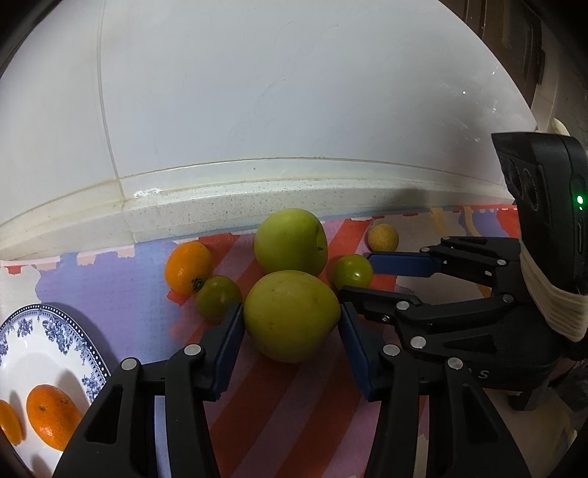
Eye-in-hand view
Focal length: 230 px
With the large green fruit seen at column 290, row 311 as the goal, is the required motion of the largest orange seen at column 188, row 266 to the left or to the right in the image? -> Right
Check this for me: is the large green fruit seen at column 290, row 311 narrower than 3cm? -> Nope
